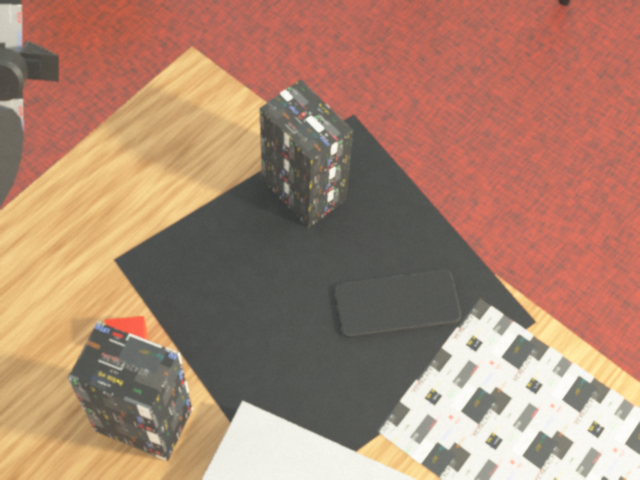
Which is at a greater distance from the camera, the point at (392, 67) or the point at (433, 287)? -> The point at (392, 67) is farther.
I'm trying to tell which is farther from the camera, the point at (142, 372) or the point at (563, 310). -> The point at (563, 310) is the more distant one.
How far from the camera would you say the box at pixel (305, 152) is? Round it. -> It's 1.2 meters away.
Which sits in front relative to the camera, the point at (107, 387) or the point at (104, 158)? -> Going with the point at (107, 387).
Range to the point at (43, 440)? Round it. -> 1.2 meters from the camera.
